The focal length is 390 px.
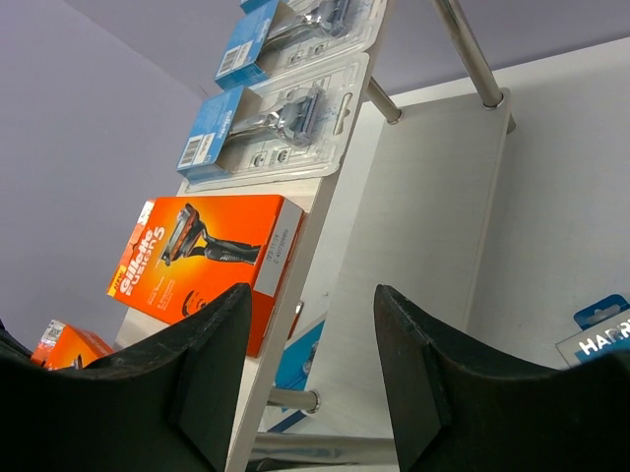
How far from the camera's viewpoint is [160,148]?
91.2 cm

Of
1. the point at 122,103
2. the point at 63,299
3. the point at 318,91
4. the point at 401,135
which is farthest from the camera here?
the point at 122,103

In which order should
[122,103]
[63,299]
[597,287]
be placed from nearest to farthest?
[597,287] → [63,299] → [122,103]

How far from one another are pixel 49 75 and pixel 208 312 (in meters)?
0.865

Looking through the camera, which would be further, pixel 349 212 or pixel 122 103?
pixel 122 103

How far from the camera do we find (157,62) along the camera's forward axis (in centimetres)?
88.2

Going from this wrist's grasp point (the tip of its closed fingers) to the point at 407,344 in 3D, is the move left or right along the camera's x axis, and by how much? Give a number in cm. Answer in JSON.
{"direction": "right", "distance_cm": 2.5}

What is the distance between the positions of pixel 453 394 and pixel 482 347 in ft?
0.077

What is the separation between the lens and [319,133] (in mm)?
281

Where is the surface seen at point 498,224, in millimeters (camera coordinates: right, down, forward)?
(254, -14, 529)

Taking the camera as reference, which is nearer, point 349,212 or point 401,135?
point 401,135

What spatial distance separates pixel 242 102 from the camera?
1.125 feet

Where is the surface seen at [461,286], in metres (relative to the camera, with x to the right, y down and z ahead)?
(0.178, 0.062, 0.464)

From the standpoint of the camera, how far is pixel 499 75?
0.618 m

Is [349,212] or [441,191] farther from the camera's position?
[349,212]

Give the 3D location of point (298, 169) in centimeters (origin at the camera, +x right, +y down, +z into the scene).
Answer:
(-1.0, -4.7, 28.2)

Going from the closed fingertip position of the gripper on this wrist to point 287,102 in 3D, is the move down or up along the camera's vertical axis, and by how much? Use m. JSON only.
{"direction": "up", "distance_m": 0.125}

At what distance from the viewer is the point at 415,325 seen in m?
0.095

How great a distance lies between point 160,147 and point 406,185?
617mm

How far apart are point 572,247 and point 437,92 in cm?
36.2

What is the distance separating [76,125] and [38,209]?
18.6 centimetres

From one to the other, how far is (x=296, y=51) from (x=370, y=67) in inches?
3.78

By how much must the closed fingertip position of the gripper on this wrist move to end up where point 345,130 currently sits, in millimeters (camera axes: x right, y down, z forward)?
(25, -91, 118)

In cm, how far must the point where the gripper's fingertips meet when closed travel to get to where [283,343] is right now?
10.7

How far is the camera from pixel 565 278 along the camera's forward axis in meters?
0.453

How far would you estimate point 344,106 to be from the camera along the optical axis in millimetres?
275

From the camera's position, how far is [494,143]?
1.657ft
